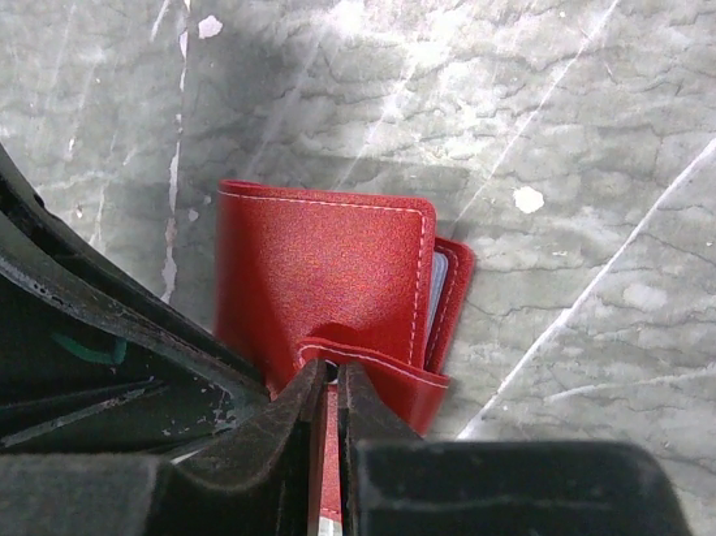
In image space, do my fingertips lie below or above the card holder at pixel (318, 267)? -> Below.
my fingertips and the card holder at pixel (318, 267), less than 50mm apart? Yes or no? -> Yes.
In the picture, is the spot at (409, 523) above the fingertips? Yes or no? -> No.
